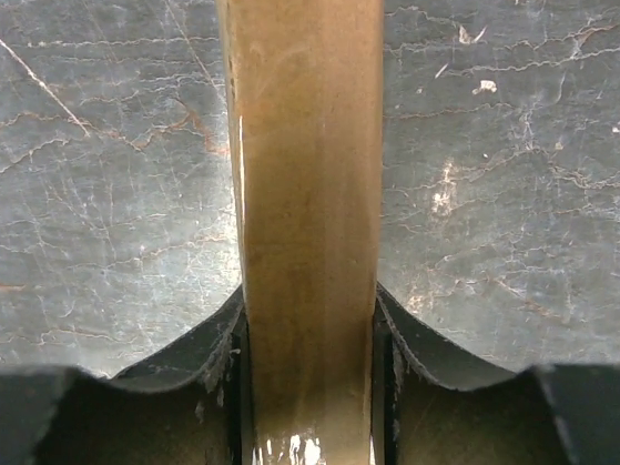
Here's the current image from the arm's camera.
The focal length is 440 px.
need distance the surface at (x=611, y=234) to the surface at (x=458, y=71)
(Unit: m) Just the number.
0.115
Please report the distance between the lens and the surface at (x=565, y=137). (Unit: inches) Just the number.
8.1
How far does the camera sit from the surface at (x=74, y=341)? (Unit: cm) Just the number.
28.8
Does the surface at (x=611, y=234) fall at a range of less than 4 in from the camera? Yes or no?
No
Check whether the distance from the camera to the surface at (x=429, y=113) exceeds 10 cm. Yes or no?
Yes
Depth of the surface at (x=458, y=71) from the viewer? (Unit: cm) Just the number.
20.4
